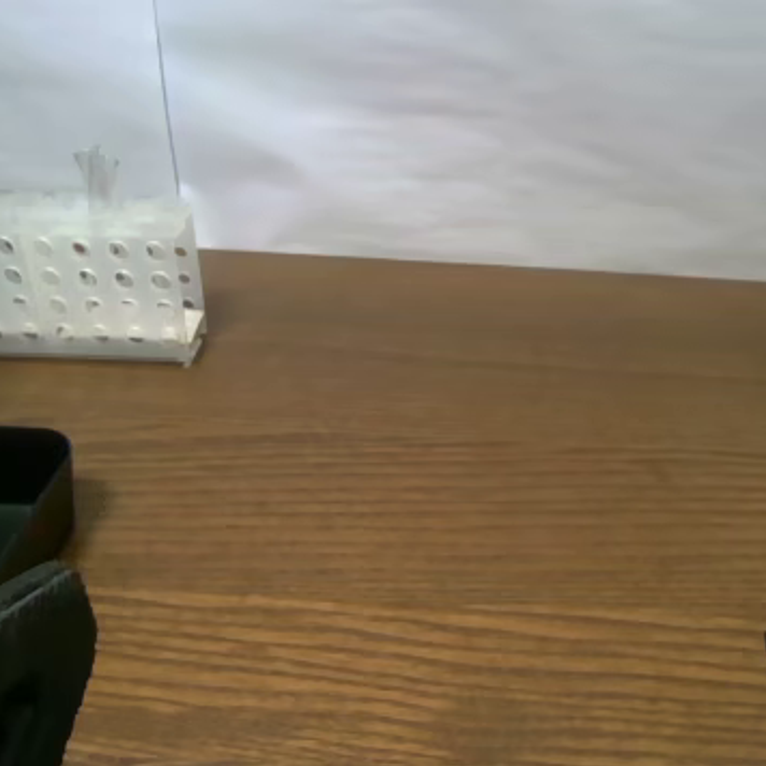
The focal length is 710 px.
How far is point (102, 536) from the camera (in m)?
0.333
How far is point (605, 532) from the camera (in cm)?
35.6
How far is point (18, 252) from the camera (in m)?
0.426
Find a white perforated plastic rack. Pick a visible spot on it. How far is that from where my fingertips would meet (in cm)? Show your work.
Where the fingertips would meet: at (431, 610), depth ≈ 9.9 cm
White perforated plastic rack: at (41, 276), depth ≈ 43.5 cm
Forward = object depth − fingertip depth = 43.5 − 9.9 = 33.6 cm
Right of the fingertips ≈ -24.1 cm
Down from the fingertips ≈ -10.3 cm
Total distance = √(forward² + right² + down²) = √(33.6² + (-24.1)² + (-10.3)²) = 42.6 cm
